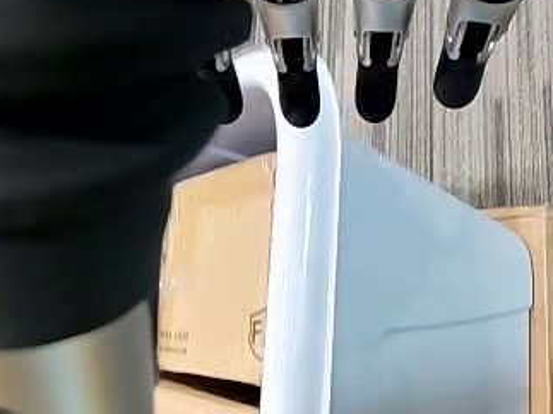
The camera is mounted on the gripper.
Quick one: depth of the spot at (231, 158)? Roughly 31.5 cm.
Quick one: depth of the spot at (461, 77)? Roughly 14.5 cm.
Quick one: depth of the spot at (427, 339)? Roughly 27.6 cm.
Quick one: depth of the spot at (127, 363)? Roughly 7.1 cm.
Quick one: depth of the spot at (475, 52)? Roughly 13.6 cm.
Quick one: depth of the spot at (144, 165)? Roughly 5.8 cm.
